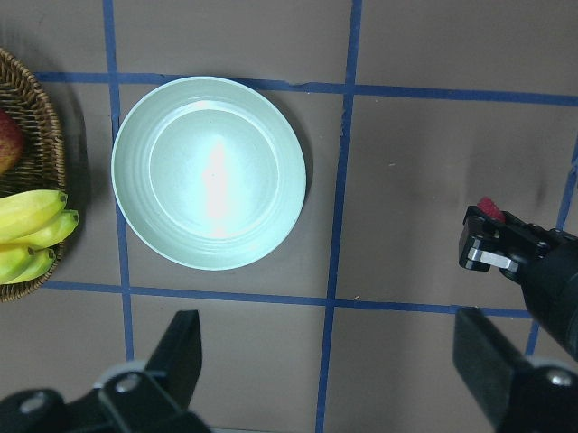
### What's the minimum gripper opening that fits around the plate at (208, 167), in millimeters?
197 millimeters.

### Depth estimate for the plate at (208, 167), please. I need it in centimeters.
44.6 centimeters.

